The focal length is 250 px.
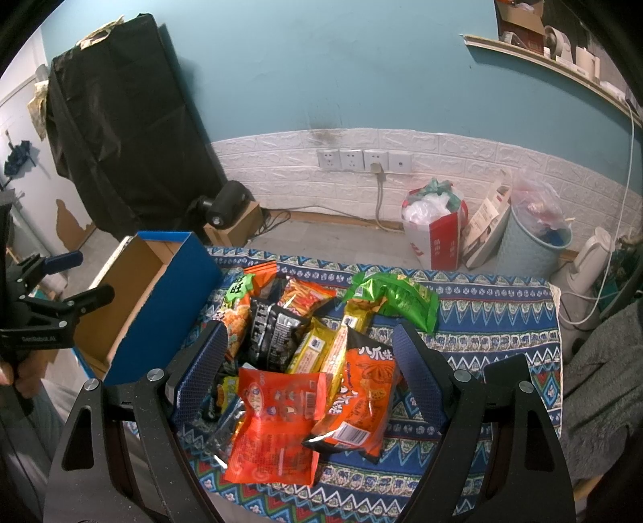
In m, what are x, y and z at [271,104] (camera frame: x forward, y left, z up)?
(0.755, 0.142, 0.555)

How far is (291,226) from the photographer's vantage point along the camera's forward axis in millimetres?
1115

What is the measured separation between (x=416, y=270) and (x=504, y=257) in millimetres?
530

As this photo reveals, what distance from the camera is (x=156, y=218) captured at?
838 mm

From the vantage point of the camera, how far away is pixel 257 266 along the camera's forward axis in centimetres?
38.9

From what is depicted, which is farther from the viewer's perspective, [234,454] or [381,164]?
[381,164]

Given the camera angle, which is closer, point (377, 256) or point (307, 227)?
point (377, 256)

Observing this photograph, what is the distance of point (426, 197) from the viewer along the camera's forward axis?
67.6 centimetres

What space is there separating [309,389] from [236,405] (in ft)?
0.322

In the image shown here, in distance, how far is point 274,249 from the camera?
3.443ft

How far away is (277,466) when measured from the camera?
199 mm

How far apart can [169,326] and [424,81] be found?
2.765 ft

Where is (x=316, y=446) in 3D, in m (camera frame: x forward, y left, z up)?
(0.204, -0.005, -0.193)

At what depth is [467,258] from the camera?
743 millimetres

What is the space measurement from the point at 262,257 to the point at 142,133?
2.390 feet

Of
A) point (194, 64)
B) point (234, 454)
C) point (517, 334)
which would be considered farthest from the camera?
point (194, 64)

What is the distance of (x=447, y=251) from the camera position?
688 mm

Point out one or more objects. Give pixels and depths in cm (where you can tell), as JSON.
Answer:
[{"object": "green bag", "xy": [392, 299], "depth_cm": 31.3}, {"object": "red-orange pouch", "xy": [277, 418], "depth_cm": 22.8}, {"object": "white kettle", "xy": [590, 257]}, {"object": "black covered stand", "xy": [120, 120], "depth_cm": 56.6}, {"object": "teal bin", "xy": [534, 241]}, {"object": "red paper bag", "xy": [438, 233], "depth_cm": 63.7}]
